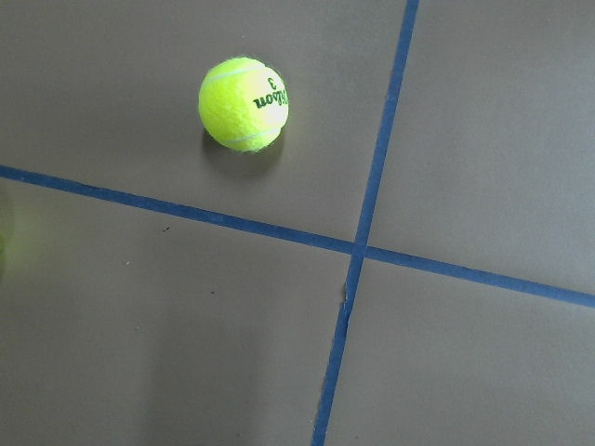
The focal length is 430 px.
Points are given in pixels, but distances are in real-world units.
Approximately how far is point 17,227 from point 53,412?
0.156 m

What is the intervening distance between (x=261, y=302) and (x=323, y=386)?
8.4 centimetres

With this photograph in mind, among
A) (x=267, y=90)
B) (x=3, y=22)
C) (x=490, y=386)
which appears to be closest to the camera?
(x=267, y=90)

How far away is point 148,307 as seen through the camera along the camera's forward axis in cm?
35.4

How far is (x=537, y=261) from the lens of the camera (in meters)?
0.353

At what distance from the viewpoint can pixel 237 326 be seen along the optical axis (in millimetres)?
352

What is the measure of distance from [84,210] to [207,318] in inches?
5.43

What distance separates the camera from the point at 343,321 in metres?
0.351

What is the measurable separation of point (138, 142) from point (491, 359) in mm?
342

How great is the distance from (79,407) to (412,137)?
0.353m

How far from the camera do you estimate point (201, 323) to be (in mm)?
353

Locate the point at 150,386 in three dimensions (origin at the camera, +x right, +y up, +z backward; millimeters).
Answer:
(-121, -135, -350)

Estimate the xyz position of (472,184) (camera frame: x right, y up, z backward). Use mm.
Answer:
(145, 31, -358)

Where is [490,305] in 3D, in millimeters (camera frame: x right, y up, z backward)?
(157, -68, -351)

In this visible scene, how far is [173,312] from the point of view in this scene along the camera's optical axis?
354 millimetres

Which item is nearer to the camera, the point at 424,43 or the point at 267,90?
the point at 267,90

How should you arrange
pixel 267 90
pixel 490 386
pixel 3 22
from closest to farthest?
pixel 267 90 < pixel 490 386 < pixel 3 22

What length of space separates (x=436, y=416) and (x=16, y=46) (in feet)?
1.548

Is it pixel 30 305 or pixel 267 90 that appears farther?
pixel 30 305

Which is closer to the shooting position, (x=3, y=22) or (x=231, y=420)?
(x=231, y=420)

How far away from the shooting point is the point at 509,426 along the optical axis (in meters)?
0.345

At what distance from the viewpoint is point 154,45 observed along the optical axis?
369 mm

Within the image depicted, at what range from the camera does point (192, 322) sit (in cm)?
35.3
